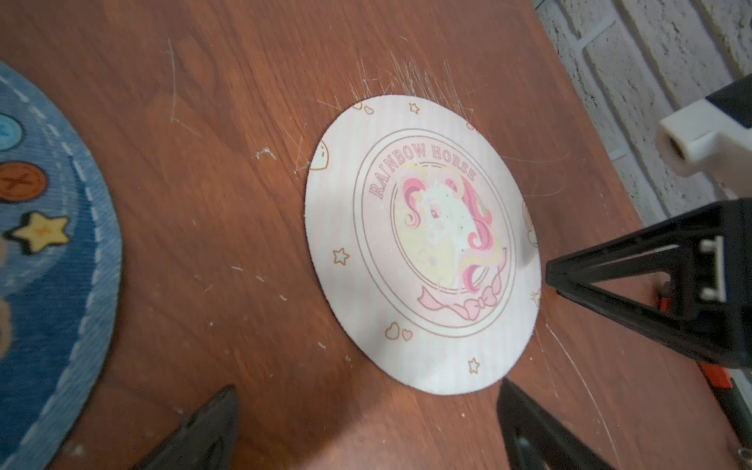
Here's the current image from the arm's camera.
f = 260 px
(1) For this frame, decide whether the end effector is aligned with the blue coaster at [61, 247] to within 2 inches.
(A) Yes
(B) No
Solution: (B) No
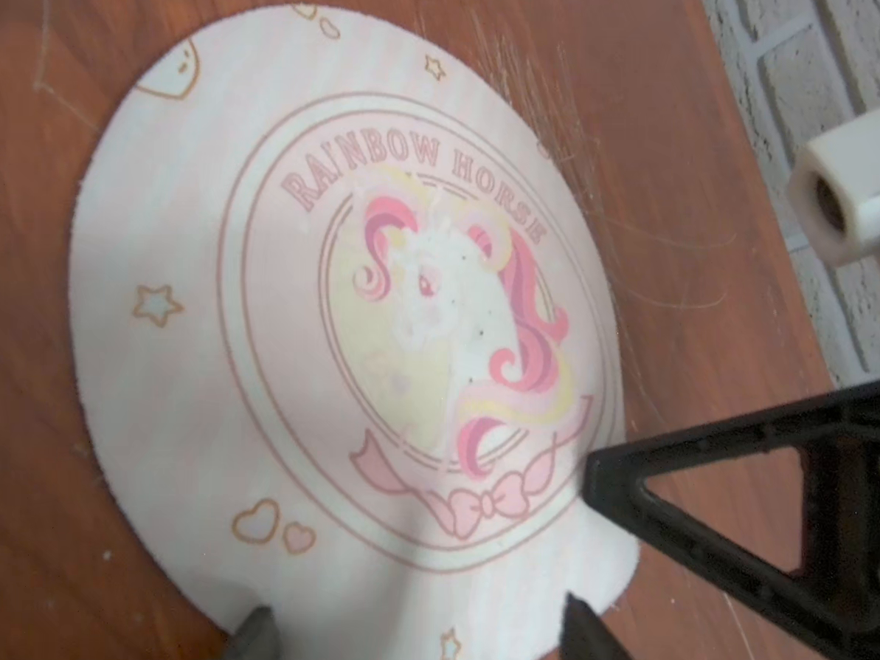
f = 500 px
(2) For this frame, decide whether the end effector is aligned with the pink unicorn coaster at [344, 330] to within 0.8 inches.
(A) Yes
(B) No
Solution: (B) No
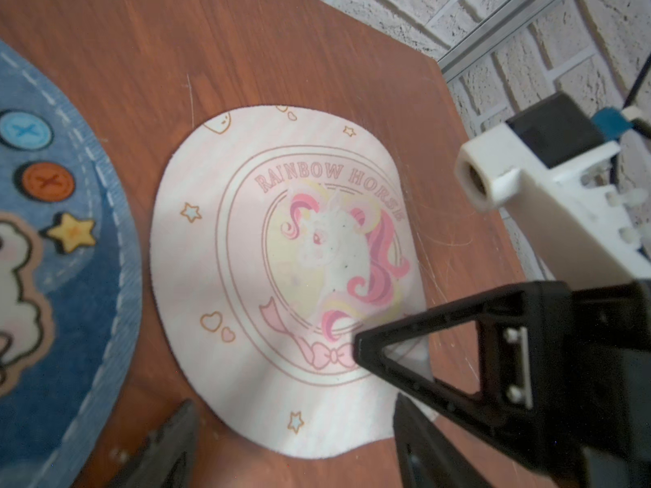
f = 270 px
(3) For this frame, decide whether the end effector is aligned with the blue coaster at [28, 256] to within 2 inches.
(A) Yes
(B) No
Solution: (B) No
